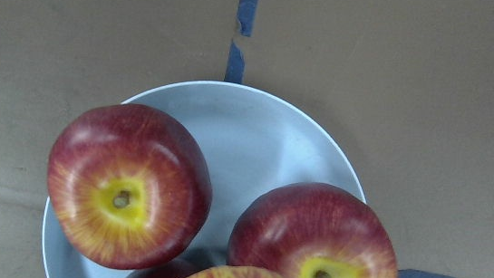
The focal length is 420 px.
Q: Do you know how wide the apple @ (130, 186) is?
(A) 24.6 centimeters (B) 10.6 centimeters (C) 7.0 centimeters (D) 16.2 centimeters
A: C
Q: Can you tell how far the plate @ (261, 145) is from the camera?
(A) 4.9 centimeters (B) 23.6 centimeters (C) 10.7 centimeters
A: B
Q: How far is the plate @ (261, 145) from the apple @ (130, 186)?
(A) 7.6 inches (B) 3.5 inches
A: B
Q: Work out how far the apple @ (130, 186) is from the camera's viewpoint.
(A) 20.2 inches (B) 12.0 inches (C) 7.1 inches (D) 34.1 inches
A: C
